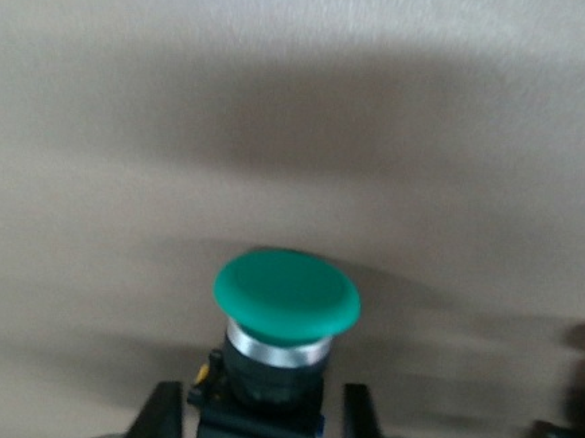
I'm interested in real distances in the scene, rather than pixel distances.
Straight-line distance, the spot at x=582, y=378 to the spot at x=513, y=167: seven centimetres.
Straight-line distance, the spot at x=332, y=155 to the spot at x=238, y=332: five centimetres.
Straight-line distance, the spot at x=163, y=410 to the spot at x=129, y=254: five centimetres.
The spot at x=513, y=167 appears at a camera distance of fourteen centimetres.
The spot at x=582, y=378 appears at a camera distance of fifteen centimetres.
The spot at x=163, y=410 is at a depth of fourteen centimetres.
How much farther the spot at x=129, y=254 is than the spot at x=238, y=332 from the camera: three centimetres.
